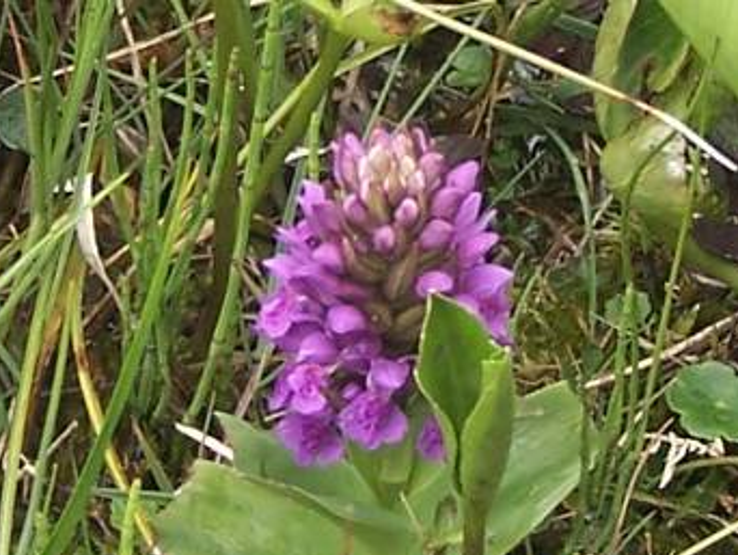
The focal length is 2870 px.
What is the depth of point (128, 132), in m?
0.600
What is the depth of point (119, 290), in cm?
57.6
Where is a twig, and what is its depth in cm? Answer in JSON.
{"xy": [672, 350], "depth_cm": 58.1}
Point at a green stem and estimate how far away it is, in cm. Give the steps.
Location: (262, 180)
Edge pixels: (188, 417), (326, 33)
Span in the image = sqrt((326 - 188)^2 + (417 - 33)^2) = 408 px
Actual span ≈ 7.8 cm
Depth = focal length * actual span / span in the image = 2870 * 7.8 / 408 = 54.9 cm
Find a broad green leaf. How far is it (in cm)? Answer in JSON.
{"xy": [339, 508], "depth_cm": 47.1}
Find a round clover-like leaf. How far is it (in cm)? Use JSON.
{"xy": [721, 402], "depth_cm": 55.6}
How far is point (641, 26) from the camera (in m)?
0.565
